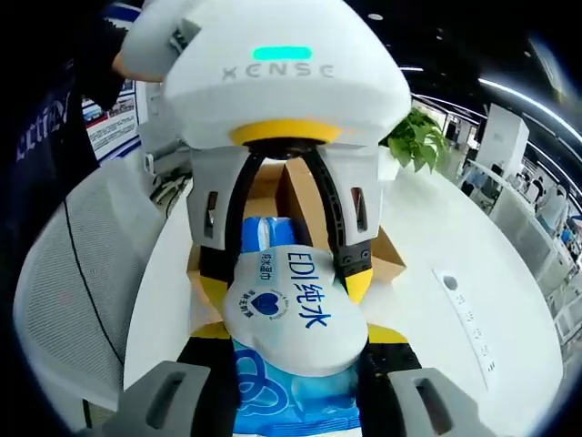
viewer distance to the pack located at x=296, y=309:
9.1 centimeters
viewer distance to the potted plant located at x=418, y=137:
43.0 centimeters
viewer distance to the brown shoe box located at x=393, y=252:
29.7 centimeters
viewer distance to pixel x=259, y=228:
29.1 centimeters
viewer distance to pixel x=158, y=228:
36.0 centimeters
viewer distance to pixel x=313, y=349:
7.2 centimeters
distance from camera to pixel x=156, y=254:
30.5 centimeters
